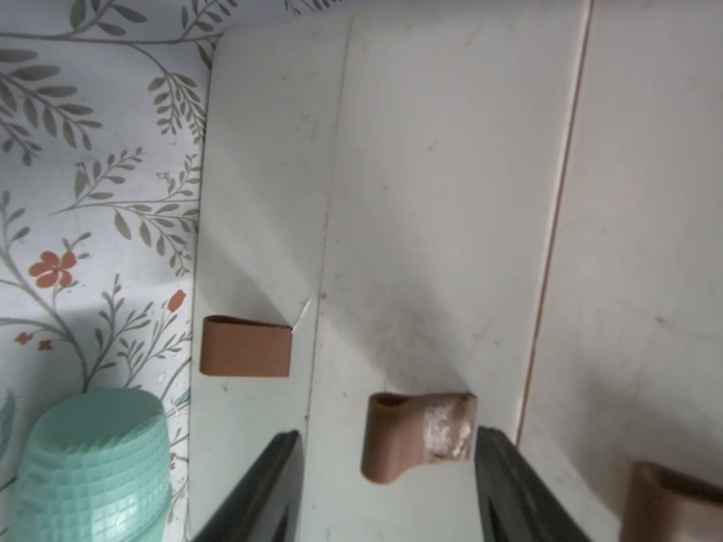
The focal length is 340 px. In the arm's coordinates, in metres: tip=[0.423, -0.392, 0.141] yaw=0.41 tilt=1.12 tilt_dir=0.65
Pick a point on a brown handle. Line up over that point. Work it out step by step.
Brown handle: at (415, 437)
Going straight down, the gripper lands at: (385, 447)
Offset right in the image ≈ 0.006 m
Offset up in the image ≈ 0.001 m
Image right, in the arm's axes = (cos(yaw), sin(yaw)) = (cos(0.41), sin(0.41)) = (0.917, 0.399)
Image up, in the arm's axes = (-sin(yaw), cos(yaw)) = (-0.399, 0.917)
Move = offset right × image right + offset up × image up = 0.006 × (0.917, 0.399) + 0.001 × (-0.399, 0.917) = (0.005, 0.003) m
Target = tip + move = (0.423, -0.392) + (0.005, 0.003) = (0.428, -0.389) m
Length of the move = √(0.005² + 0.003²) = 0.006 m
Lined up before moving (within 0.02 m)? 0.006 < 0.02, so yes
